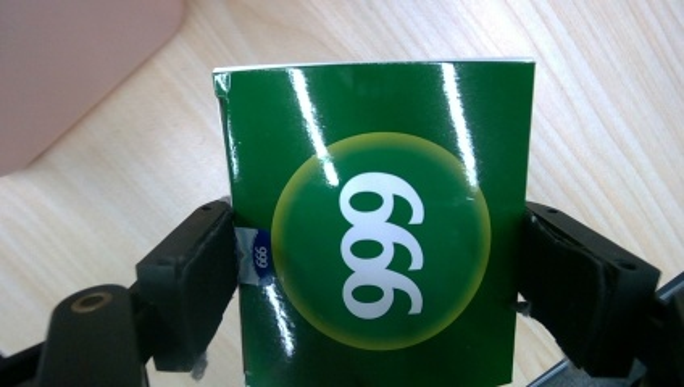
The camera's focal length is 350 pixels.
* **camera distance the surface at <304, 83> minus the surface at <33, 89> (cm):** -10.7
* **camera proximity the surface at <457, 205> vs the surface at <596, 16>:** surface at <457, 205>
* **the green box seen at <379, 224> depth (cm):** 8.3
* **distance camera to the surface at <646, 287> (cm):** 6.1
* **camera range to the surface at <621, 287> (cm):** 6.1
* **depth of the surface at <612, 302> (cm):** 6.2
